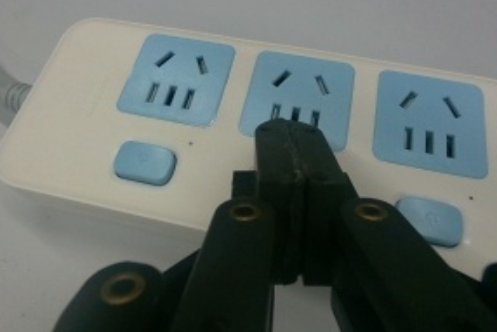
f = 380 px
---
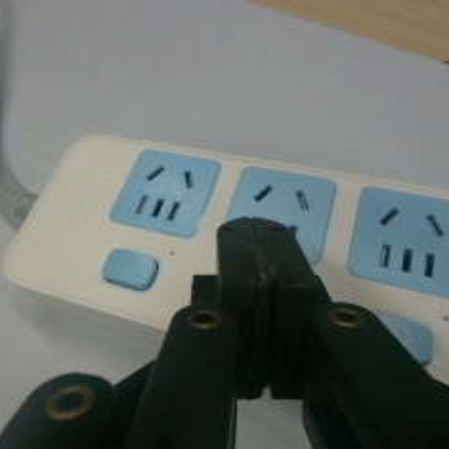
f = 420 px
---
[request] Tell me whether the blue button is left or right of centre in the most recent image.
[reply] Left.
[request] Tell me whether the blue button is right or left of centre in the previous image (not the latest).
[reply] Left.
